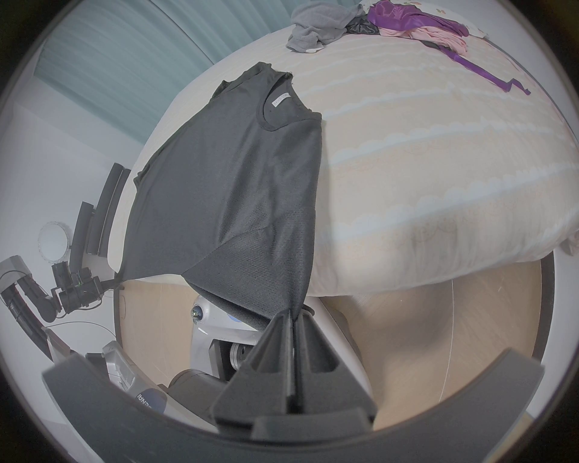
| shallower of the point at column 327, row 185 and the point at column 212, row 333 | The point at column 327, row 185. |
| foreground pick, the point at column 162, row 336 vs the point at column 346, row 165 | The point at column 346, row 165. |
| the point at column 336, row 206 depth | 5.3 inches. |
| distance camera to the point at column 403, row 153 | 4.7 inches. |
